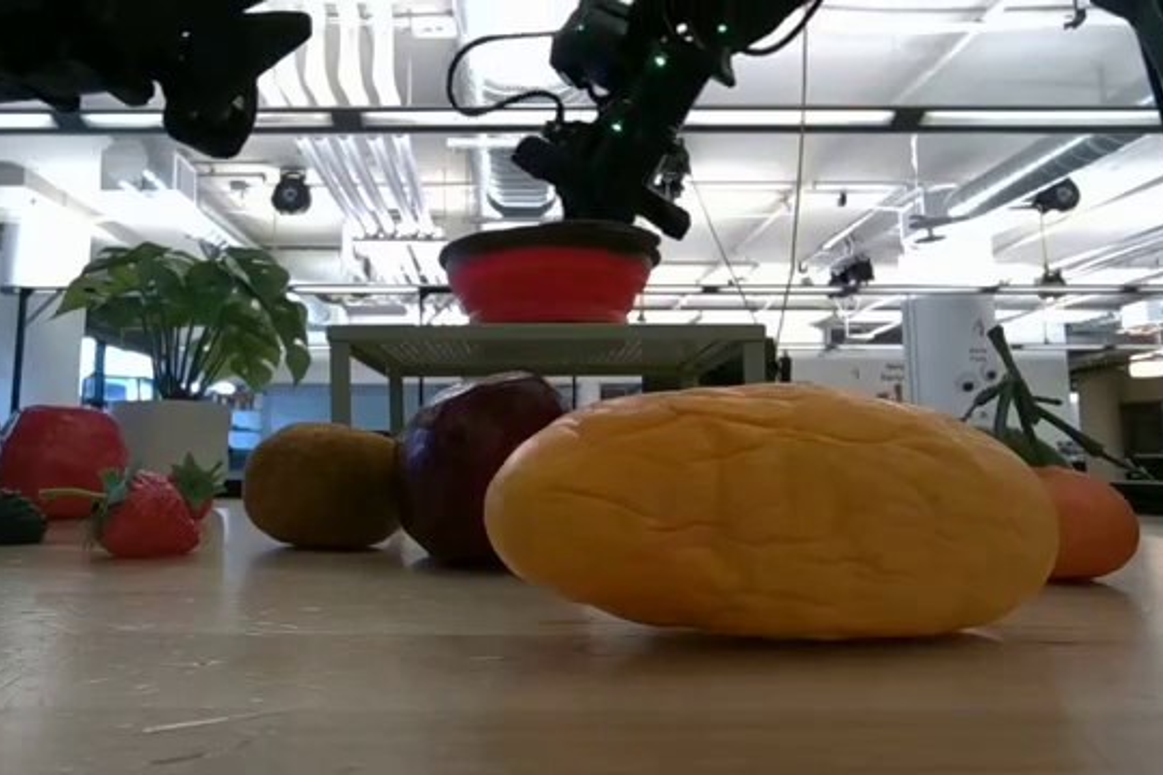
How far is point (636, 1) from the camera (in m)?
0.557
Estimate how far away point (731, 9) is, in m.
0.531
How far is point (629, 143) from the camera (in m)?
0.570
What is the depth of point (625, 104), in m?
0.571
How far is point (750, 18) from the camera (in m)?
0.546
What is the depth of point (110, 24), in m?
0.301
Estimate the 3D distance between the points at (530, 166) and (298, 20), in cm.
23.9
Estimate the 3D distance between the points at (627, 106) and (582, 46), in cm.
7.1
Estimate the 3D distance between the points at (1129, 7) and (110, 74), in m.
0.600
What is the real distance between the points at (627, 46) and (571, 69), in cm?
5.4
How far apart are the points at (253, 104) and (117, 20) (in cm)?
13.1
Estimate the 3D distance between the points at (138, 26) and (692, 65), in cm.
40.0
